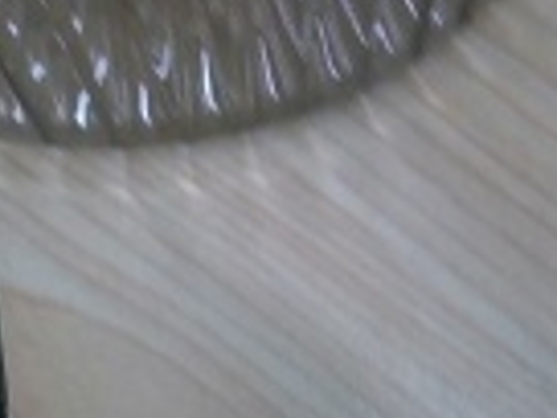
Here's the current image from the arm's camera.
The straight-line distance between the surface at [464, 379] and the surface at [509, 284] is 1.7 centimeters.
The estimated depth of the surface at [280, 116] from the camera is 15.2 centimeters.
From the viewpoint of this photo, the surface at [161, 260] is 14.4 centimeters away.
